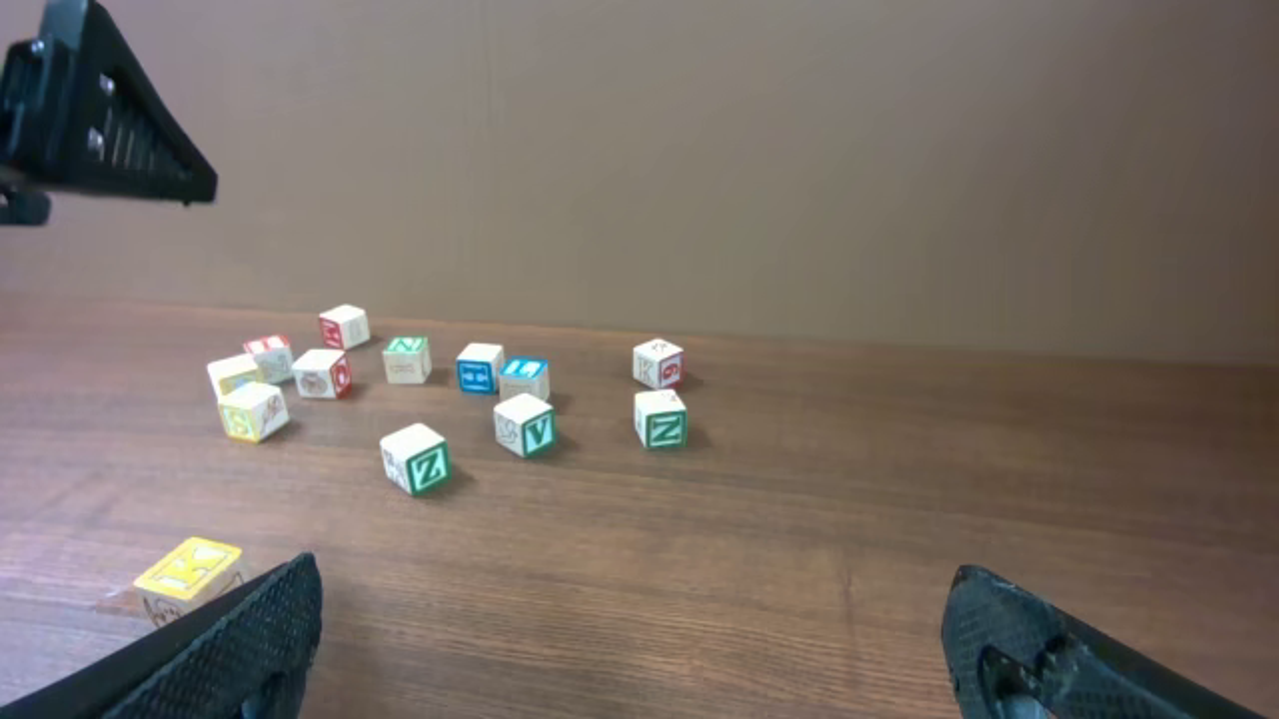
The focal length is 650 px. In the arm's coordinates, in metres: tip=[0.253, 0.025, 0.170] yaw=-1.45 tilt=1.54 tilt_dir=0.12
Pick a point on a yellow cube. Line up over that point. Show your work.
Yellow cube: pixel (188, 570)
Where the gripper would land: below the picture
Error right in the picture ≈ -0.190 m
Error up in the picture ≈ 0.137 m
Picture right, in the arm's axes = (cos(yaw), sin(yaw)) = (cos(-1.45), sin(-1.45)) = (0.121, -0.993)
Picture up, in the arm's axes = (-sin(yaw), cos(yaw)) = (0.993, 0.121)
Move = error right × picture right + error up × picture up = -0.190 × (0.121, -0.993) + 0.137 × (0.993, 0.121) = (0.113, 0.205) m
Goal = tip + move = (0.253, 0.025) + (0.113, 0.205) = (0.366, 0.230) m
Length of the move = √(0.113² + 0.205²) = 0.234 m
Already lined up (within 0.02 m)? 0.234 ≥ 0.02, so no
